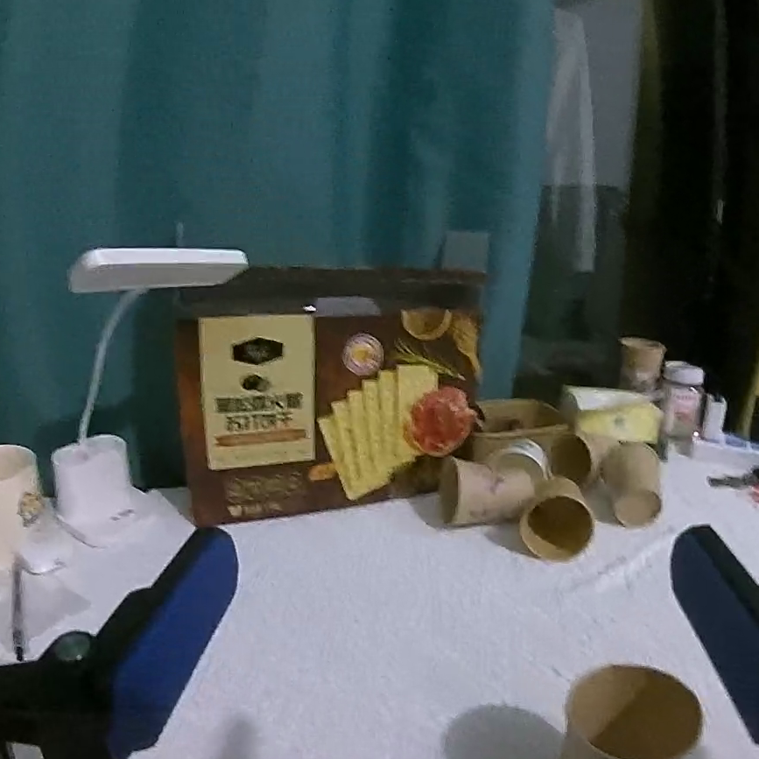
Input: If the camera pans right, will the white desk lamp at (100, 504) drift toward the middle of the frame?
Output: No
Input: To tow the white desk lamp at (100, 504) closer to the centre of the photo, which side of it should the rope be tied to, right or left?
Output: Right
